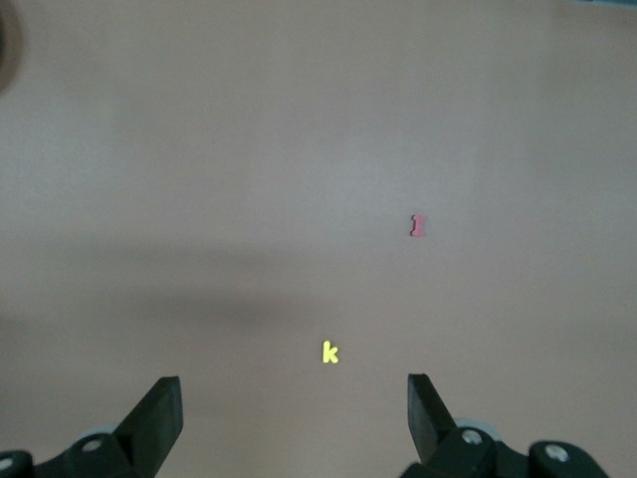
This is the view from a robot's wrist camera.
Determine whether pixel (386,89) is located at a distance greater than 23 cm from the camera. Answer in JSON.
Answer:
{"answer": true}
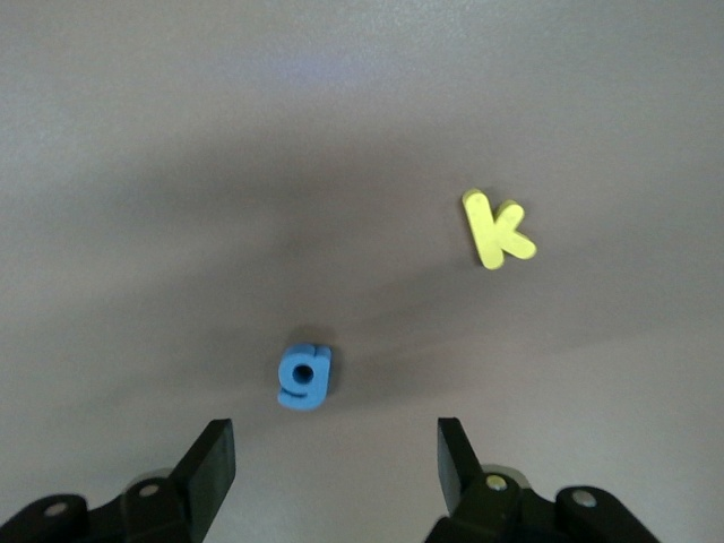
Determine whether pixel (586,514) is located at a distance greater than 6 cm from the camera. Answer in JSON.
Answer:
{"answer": true}
